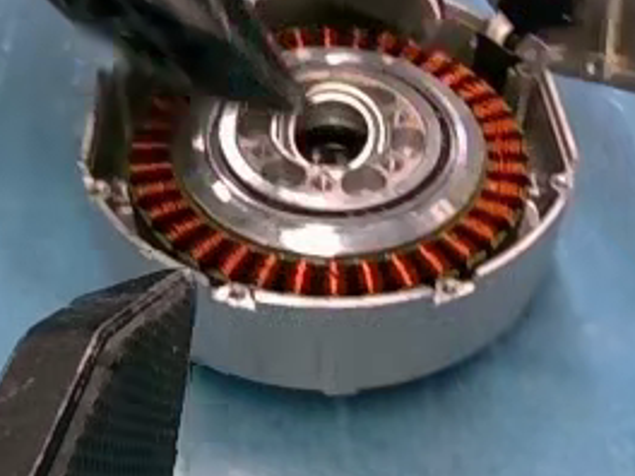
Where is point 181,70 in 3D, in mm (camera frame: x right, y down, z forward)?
(-25, -31, 175)

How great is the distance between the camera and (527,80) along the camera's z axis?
195 mm

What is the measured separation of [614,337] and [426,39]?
75mm

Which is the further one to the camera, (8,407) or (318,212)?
(318,212)

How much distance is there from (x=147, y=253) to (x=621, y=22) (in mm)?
99

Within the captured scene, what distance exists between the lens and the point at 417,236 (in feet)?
0.561

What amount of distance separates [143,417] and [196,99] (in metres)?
0.112

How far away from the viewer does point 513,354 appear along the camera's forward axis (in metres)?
0.190

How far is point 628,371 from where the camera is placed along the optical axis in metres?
0.188

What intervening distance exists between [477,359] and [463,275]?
0.028 meters

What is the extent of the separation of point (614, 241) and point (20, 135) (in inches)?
5.61

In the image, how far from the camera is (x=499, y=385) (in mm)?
185

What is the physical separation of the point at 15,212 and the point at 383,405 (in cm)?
9.5

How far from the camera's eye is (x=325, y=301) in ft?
0.502

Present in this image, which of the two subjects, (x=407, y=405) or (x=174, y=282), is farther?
(x=407, y=405)

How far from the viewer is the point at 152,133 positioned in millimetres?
185

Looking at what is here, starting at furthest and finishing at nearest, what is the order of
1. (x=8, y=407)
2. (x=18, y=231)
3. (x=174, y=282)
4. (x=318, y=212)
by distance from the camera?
(x=18, y=231), (x=318, y=212), (x=174, y=282), (x=8, y=407)

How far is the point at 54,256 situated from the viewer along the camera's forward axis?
0.681 feet

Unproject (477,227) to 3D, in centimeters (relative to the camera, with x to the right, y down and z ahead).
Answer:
(3.0, -0.2, 17.5)

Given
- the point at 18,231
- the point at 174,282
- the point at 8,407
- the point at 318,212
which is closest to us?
the point at 8,407

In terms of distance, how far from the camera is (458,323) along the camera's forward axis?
16.4 centimetres

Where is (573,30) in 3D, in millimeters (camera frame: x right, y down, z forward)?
(51, -41, 186)

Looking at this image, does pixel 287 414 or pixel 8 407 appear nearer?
pixel 8 407
